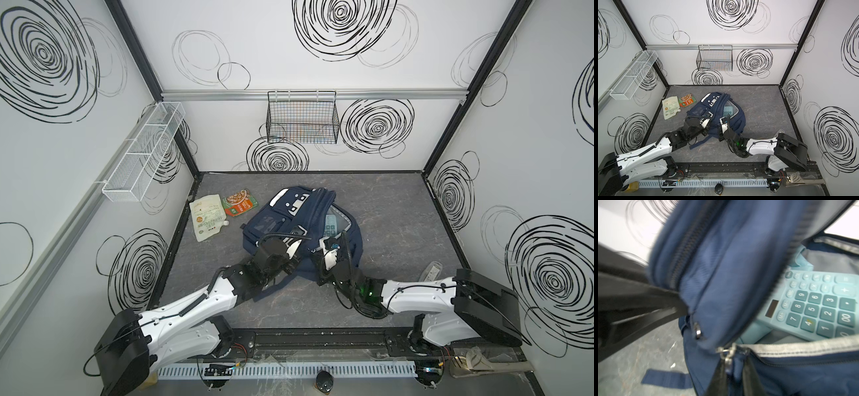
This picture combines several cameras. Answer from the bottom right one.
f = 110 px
The pale blue calculator at 818,304 lies at roughly 14.6 centimetres from the camera.
From the camera's viewpoint, the farther of pixel 628,289 and pixel 670,350 is pixel 670,350.
The depth at pixel 655,257 is 6.2 centimetres.
